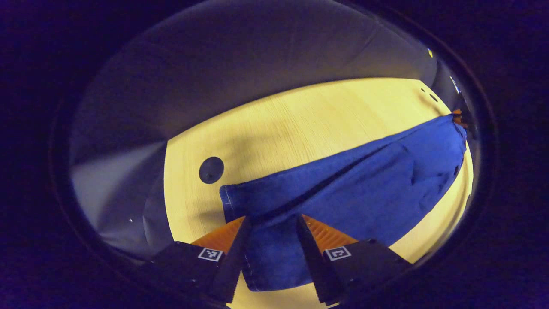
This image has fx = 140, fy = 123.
The range from the camera to the blue jeans located at (364, 189) is 17.2 centimetres.
The range from the camera to the yellow wooden table located at (300, 124) is 25.2 centimetres.
The range from the camera to the spot at pixel (221, 180) is 22.8 centimetres.
The range from the camera to the spot at pixel (346, 141) is 21.6 centimetres.
The range from the camera to the spot at pixel (245, 69) is 18.8 centimetres.
